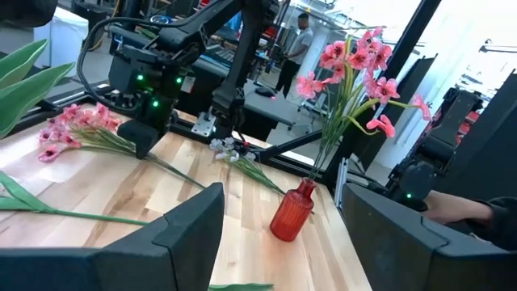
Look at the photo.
### What is the longest measurement of the red vase located at (292, 215) (millimetres)? Return JSON.
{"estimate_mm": 131}

### How far off is the green leaf located at (17, 63) from whoever took this picture (millimetres)? Return JSON.
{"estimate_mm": 165}

### i need the depth for the red vase located at (292, 215)
Answer in millimetres. Return JSON.
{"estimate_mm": 492}

### To grasp the red vase located at (292, 215), what opening width is needed (millimetres)? Return JSON.
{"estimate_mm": 54}

